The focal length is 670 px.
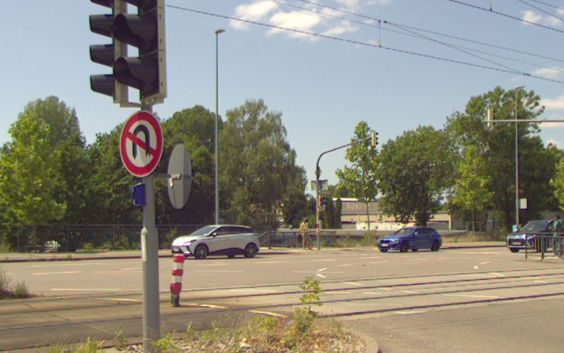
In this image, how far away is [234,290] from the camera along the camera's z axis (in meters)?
12.0

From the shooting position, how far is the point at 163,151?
631cm

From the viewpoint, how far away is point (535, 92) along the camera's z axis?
246 feet

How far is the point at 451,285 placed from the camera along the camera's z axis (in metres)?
13.4

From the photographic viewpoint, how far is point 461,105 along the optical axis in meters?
75.9

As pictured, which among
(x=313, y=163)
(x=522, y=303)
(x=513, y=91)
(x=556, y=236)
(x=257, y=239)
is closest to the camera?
(x=522, y=303)

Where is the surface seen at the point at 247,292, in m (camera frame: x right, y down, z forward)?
(-0.64, 1.99, 11.81)

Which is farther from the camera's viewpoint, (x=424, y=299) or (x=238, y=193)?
(x=238, y=193)

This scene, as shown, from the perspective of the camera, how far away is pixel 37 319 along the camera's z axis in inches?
341

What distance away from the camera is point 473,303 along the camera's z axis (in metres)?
10.5

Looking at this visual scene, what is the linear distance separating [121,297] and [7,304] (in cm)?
182

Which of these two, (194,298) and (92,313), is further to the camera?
(194,298)

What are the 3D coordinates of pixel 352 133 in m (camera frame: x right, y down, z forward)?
(5.03, -2.95, 48.17)

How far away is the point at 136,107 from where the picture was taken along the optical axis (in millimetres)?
6342

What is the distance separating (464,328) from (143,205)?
66149 millimetres

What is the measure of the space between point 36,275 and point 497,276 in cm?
1071

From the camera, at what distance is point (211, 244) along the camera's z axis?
97.9ft

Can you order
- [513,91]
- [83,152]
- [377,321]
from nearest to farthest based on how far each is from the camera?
[377,321], [83,152], [513,91]

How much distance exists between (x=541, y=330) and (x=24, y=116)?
99.1 feet

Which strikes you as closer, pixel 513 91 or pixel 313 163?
pixel 313 163

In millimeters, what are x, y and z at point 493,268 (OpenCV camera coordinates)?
(5544, 2337, 17704)

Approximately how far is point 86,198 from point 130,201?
541cm

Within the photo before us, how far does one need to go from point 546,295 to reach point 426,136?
6868 centimetres
